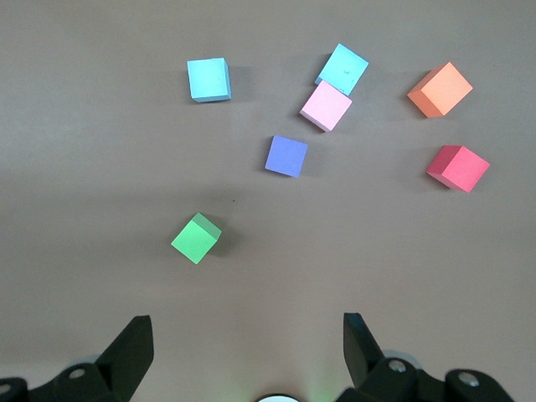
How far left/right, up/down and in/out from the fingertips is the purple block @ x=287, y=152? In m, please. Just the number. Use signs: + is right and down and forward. [0.045, -0.098, 0.404]
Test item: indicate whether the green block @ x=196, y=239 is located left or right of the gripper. left
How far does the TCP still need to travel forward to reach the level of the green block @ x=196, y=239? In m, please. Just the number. 0.391
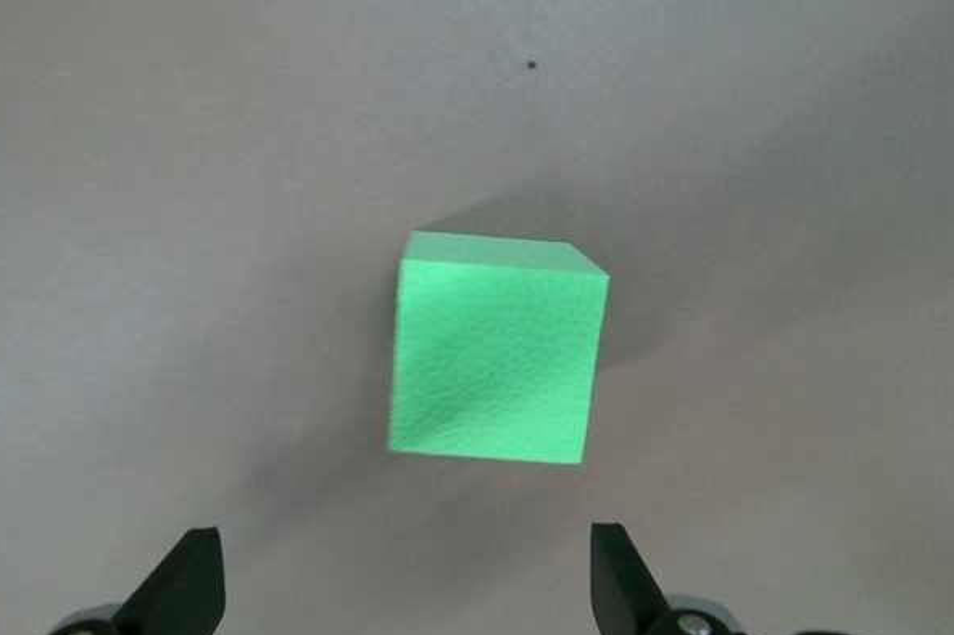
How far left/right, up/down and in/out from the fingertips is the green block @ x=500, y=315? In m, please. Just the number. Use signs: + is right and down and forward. [0.024, -0.058, 0.006]
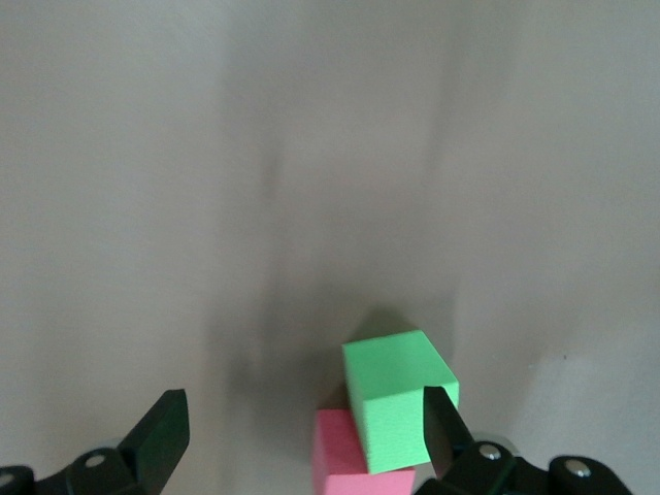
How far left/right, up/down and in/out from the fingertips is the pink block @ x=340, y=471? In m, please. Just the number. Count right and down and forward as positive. [0.017, 0.091, 0.078]
